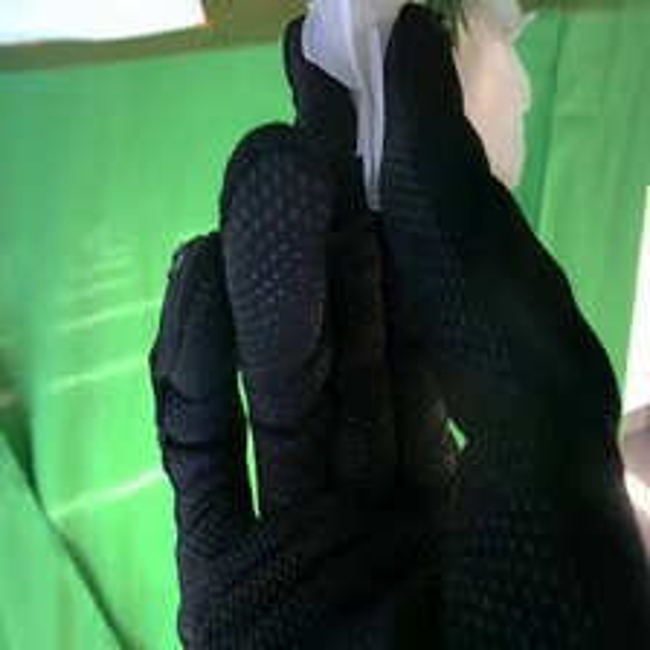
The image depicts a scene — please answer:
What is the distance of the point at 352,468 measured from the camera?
0.102m

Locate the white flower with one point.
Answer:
(346, 47)
